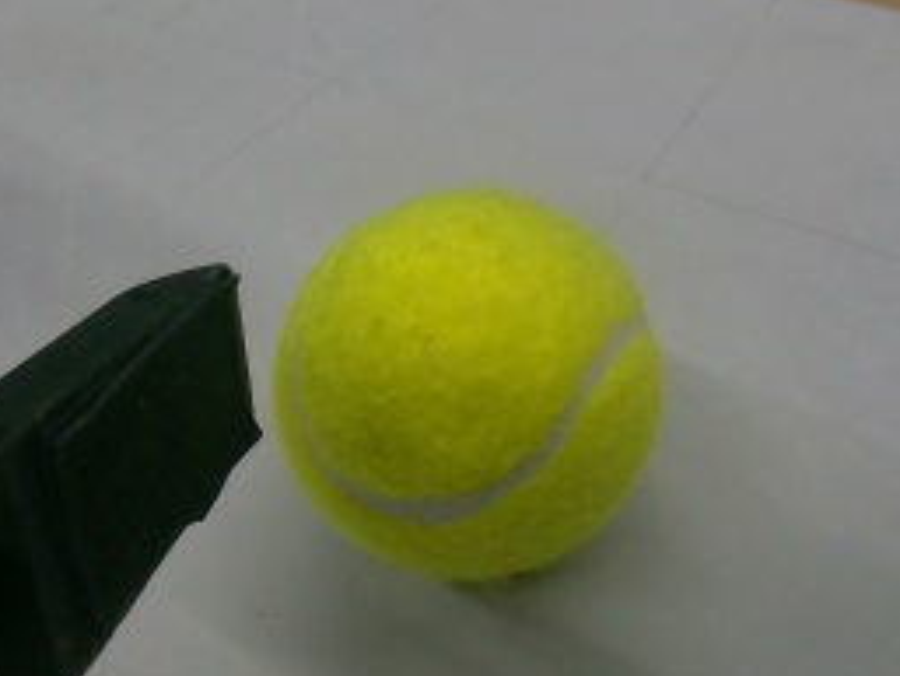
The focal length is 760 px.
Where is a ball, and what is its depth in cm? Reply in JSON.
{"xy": [467, 380], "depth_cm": 10.6}
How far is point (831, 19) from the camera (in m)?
0.311
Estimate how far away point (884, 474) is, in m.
0.165
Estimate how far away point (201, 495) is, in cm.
8.0
